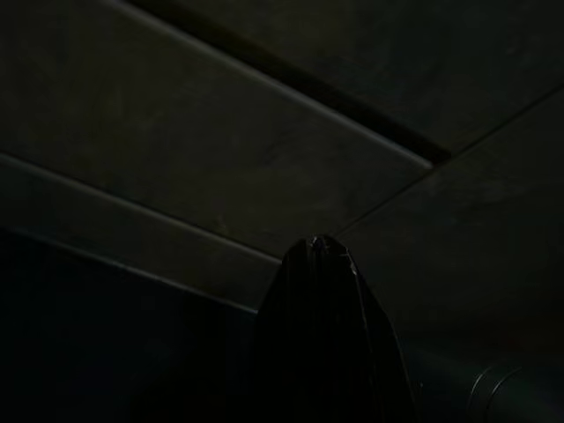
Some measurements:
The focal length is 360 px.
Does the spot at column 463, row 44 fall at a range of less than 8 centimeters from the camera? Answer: no
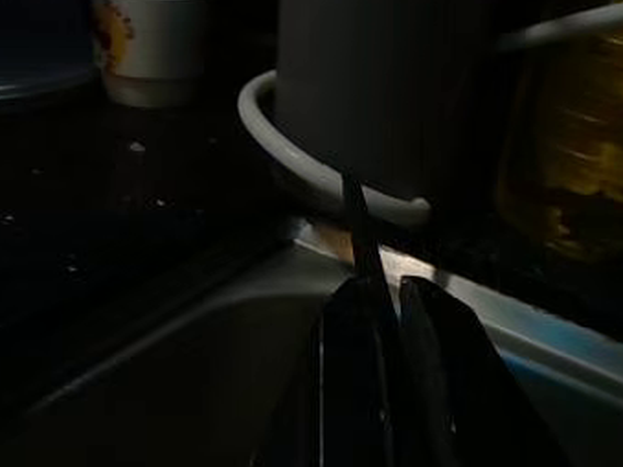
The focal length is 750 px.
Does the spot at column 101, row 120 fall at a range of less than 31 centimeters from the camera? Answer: no
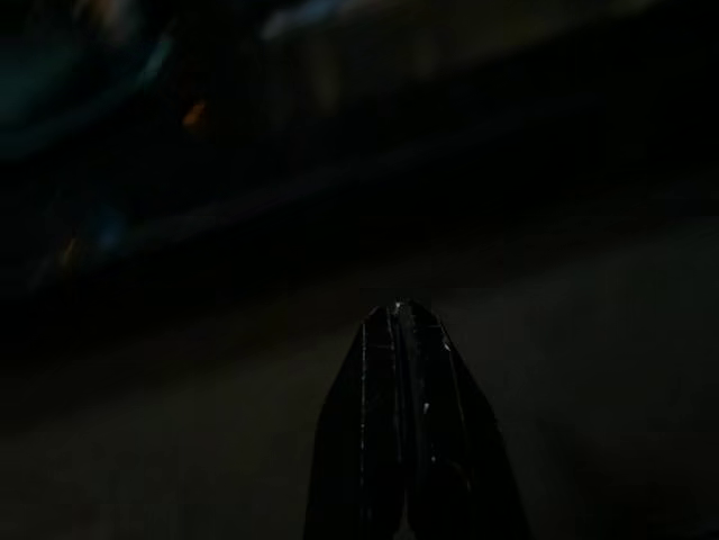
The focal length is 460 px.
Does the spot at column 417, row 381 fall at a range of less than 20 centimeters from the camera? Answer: yes
